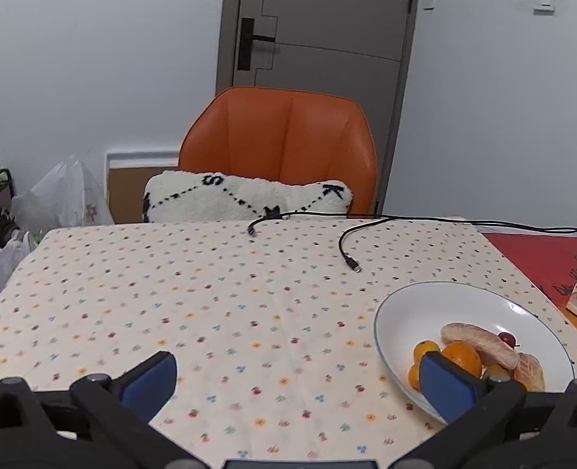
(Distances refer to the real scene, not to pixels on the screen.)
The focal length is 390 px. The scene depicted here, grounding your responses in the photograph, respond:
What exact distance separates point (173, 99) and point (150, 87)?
0.385ft

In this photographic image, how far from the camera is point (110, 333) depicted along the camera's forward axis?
34.3 centimetres

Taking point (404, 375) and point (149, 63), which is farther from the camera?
point (149, 63)

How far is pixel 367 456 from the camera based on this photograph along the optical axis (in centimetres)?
25.0

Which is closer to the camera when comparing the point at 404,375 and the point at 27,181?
the point at 404,375

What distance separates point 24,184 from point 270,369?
5.930ft

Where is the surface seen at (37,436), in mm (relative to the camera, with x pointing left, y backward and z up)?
(50, -58, -39)

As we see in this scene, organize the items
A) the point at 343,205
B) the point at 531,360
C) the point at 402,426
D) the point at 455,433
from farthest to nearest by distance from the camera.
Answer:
the point at 343,205 → the point at 531,360 → the point at 402,426 → the point at 455,433

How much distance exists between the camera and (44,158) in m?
1.546

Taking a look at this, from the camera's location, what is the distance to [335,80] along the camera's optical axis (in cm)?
170.1

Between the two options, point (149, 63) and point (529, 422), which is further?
point (149, 63)

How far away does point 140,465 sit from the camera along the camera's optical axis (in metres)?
0.059

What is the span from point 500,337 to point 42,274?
52.9 cm

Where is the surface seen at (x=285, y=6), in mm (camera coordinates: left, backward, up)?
(20, -1498, 996)

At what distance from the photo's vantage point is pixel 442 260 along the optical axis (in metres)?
0.536

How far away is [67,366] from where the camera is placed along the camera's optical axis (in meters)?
0.295

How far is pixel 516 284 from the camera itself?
0.491 meters

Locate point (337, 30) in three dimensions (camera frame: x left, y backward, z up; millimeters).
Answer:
(-211, -1589, 925)

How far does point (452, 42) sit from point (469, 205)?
68.7 centimetres

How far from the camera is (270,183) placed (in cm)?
90.1

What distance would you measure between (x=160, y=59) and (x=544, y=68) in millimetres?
1461

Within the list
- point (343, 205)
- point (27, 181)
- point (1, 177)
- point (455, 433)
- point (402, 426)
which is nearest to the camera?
point (455, 433)

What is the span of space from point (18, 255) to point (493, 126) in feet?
5.806
